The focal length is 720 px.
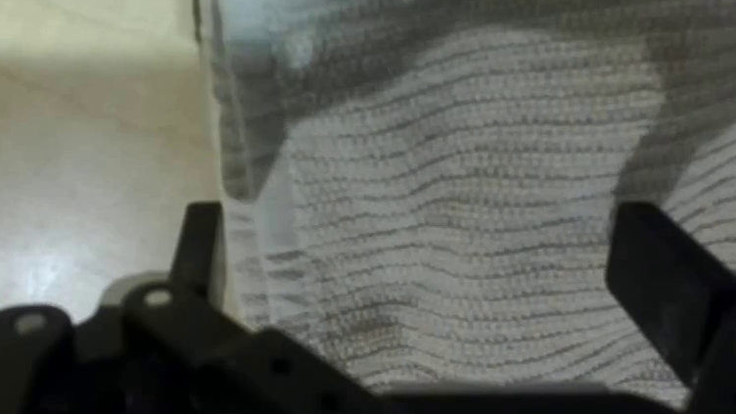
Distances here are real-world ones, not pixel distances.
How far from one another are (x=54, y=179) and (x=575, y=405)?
13.1 cm

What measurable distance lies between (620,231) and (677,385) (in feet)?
0.24

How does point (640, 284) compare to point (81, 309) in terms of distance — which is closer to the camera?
point (640, 284)

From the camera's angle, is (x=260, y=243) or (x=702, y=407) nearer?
(x=702, y=407)

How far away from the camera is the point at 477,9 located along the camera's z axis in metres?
0.16

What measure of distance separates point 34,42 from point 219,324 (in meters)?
0.09

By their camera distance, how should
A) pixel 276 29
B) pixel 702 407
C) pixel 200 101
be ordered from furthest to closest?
pixel 200 101, pixel 276 29, pixel 702 407

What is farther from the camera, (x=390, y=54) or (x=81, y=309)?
(x=81, y=309)

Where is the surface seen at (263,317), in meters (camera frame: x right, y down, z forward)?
(-0.027, 0.028, 0.186)

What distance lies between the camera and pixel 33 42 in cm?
15.6

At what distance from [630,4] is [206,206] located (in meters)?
0.10

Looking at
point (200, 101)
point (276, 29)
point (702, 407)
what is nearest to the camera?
point (702, 407)

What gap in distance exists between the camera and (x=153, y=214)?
179mm

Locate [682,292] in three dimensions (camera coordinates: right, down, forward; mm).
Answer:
(57, 15, 140)

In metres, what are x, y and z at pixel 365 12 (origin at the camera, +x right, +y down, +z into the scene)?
(-0.001, -0.042, 0.151)

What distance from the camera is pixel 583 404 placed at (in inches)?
3.92

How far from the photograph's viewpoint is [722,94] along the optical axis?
0.18 meters

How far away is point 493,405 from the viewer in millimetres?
98

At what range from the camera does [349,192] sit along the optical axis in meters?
0.17

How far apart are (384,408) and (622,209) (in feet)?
0.32

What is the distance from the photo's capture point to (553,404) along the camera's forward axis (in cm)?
9.9

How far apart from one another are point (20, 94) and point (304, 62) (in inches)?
2.72

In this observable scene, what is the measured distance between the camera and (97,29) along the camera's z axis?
15.7cm
